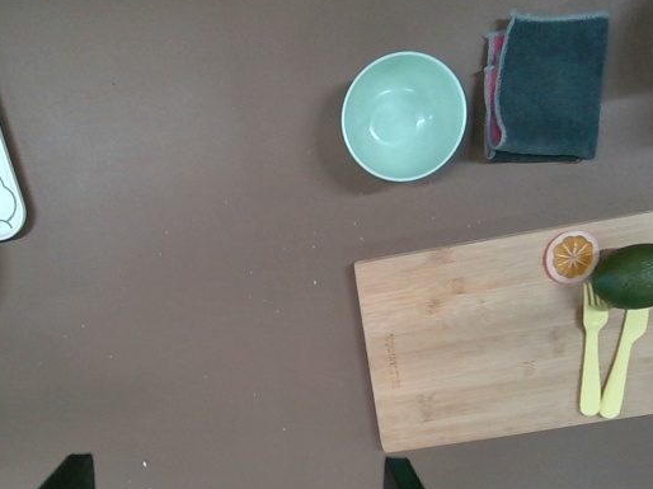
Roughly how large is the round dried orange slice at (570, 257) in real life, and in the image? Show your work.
Real size ≈ 5.6 cm
Opposite edges: (544, 257), (597, 257)
Size in pixels = 597 − 544 = 53 px
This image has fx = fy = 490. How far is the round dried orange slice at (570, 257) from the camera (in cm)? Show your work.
Depth = focal length × real size ÷ size in pixels = 490 × 5.6 ÷ 53 = 51.8 cm
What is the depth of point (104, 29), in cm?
51.8
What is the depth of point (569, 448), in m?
0.593
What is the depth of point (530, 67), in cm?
48.8
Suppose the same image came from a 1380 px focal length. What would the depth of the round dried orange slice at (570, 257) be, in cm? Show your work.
Depth = focal length × real size ÷ size in pixels = 1380 × 5.6 ÷ 53 = 145.8 cm
